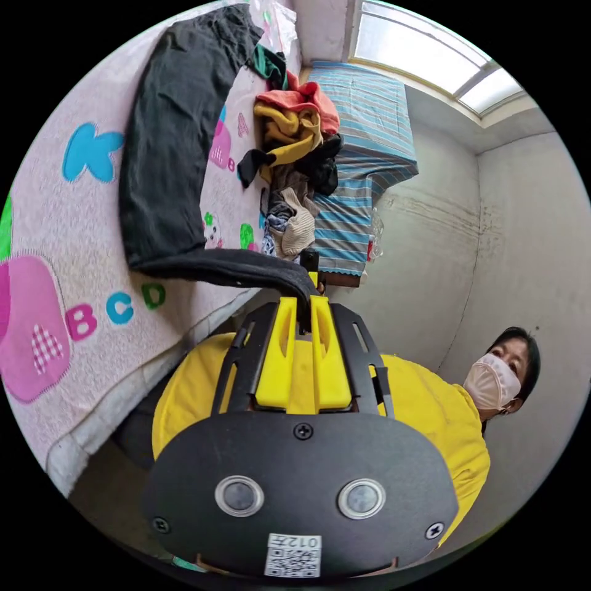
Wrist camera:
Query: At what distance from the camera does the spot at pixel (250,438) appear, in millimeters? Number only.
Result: 44
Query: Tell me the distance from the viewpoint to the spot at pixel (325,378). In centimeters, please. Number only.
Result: 7
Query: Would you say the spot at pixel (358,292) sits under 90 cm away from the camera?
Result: Nope.
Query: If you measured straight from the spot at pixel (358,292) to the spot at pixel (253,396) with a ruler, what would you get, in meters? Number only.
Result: 1.60
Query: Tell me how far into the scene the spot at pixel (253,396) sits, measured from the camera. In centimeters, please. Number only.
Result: 6
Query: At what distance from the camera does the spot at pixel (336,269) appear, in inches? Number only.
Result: 43
